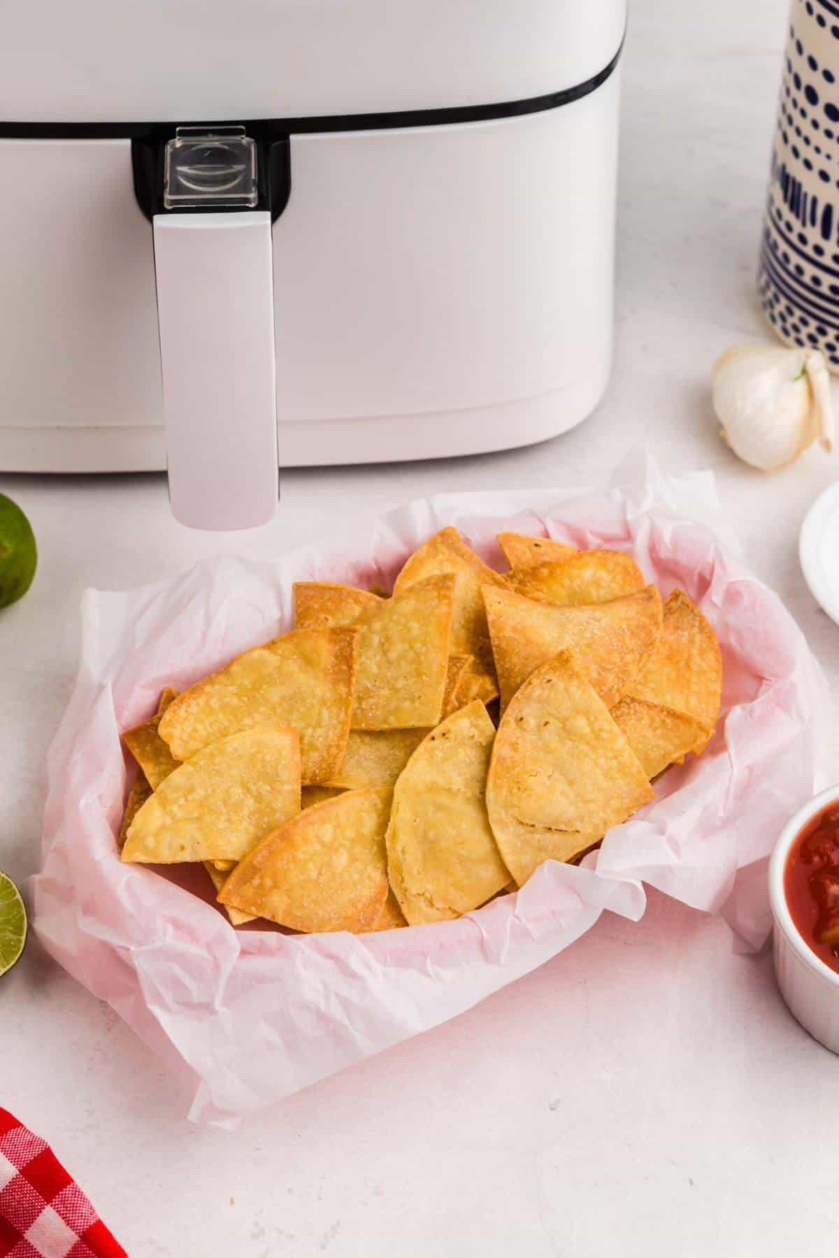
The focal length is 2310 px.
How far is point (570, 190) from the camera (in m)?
1.00
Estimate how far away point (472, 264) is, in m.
1.00
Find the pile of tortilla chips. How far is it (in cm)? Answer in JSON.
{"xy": [425, 735], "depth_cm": 89.8}
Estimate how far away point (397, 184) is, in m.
0.97
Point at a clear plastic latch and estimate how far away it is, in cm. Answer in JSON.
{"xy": [210, 169], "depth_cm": 93.5}
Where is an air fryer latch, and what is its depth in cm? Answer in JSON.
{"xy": [210, 169], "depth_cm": 93.5}
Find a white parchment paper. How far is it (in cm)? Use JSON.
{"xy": [435, 969], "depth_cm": 83.2}
